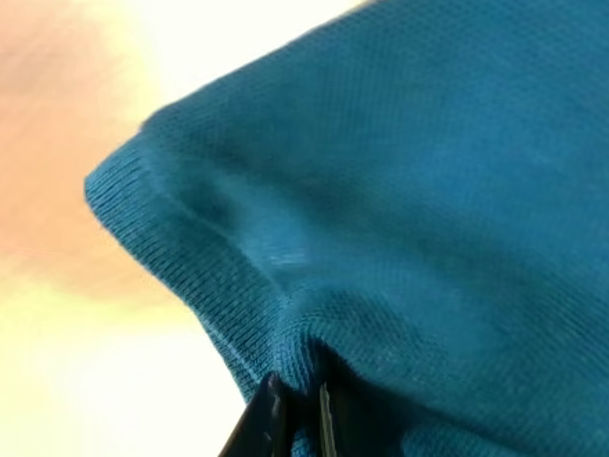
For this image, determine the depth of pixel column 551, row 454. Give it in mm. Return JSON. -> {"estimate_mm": 80}
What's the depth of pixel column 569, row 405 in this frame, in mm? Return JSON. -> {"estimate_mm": 78}
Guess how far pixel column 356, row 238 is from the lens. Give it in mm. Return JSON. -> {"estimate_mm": 89}
